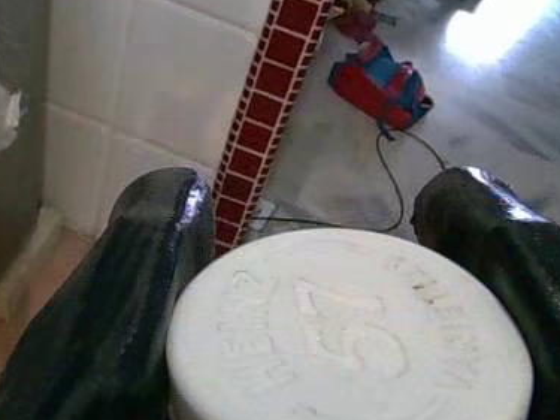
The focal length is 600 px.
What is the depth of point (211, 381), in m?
0.058
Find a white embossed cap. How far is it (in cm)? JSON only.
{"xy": [350, 372], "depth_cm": 6.0}
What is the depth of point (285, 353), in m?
0.061
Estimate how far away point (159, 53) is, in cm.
80.7
